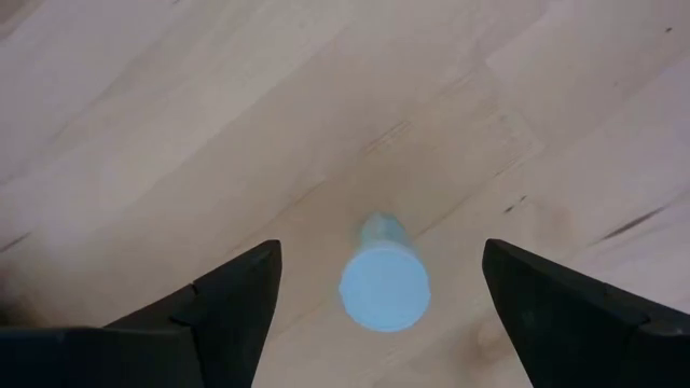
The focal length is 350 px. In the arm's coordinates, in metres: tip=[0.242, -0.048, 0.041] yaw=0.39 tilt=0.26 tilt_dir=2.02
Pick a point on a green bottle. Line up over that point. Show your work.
Green bottle: at (385, 282)
Spot straight below the gripper: (380, 258)
Gap right in the image ≈ 0.000 m
Gap up in the image ≈ -0.004 m
Image right, in the arm's axes = (cos(yaw), sin(yaw)) = (cos(0.39), sin(0.39)) = (0.925, 0.380)
Image up, in the arm's axes = (-sin(yaw), cos(yaw)) = (-0.380, 0.925)
Move = gap right * image right + gap up * image up = 0.000 * (0.925, 0.380) + (-0.004) * (-0.380, 0.925) = (0.002, -0.004) m
New position = tip + move = (0.242, -0.048) + (0.002, -0.004) = (0.244, -0.052) m
Distance to move = sqrt(0.002^2 + (-0.004)^2) = 0.004 m
Lined up already (within 0.02 m)? 0.004 < 0.02, so yes
